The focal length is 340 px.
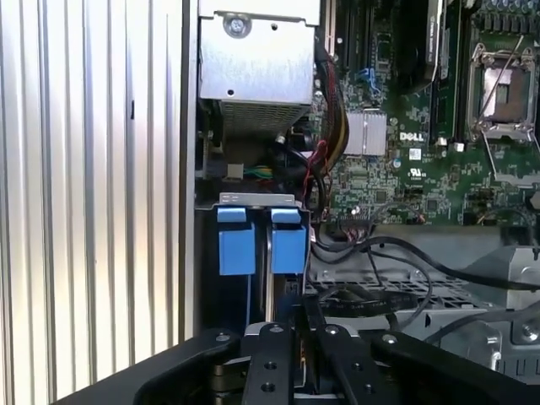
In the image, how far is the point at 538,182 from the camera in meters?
0.33

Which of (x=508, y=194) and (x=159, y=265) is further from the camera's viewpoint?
(x=508, y=194)

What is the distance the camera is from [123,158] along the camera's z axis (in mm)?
332

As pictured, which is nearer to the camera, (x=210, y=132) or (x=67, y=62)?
(x=210, y=132)

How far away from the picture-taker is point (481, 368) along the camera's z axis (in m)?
0.08

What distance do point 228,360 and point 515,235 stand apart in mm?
408

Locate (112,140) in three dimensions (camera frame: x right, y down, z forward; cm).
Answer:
(-15.5, -6.6, 32.9)

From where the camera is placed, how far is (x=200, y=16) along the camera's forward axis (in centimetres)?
17.4

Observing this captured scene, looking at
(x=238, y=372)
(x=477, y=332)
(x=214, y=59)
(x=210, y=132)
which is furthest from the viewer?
(x=477, y=332)

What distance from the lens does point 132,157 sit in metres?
0.33

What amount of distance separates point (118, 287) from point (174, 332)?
0.242ft

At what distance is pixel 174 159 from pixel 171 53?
0.11 metres

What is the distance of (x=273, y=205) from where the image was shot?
19.6cm

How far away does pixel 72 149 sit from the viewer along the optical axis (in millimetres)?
323

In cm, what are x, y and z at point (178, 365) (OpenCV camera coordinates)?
(-2.3, 4.0, 8.4)

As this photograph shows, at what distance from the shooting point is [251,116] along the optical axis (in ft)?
0.72

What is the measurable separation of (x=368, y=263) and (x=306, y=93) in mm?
232

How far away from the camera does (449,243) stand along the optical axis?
1.225 ft

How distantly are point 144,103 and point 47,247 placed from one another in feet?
0.56

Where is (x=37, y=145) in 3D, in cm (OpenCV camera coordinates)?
(-22.3, -5.9, 31.8)

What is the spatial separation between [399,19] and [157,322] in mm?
392

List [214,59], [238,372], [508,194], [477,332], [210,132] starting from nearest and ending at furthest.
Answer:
1. [238,372]
2. [214,59]
3. [210,132]
4. [477,332]
5. [508,194]

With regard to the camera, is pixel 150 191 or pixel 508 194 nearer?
pixel 150 191
